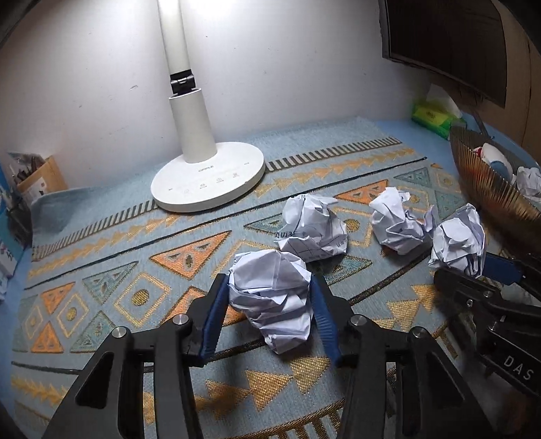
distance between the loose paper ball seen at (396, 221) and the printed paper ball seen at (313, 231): 6 centimeters.
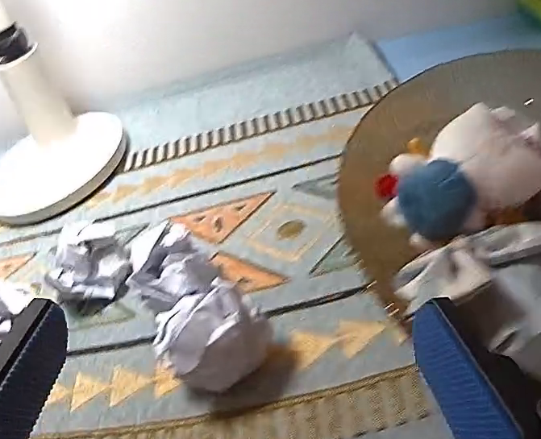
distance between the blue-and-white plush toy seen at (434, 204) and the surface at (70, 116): 38 centimeters.
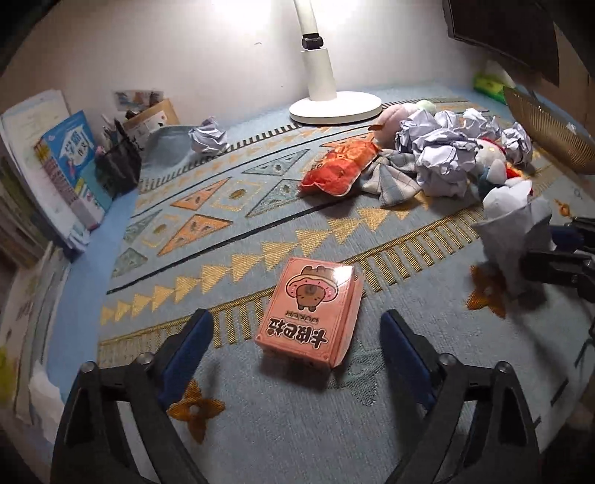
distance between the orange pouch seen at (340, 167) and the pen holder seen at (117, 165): 39 centimeters.
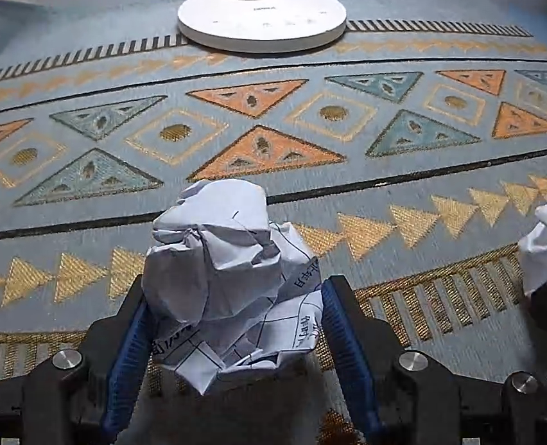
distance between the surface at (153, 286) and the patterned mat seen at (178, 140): 14 centimeters.
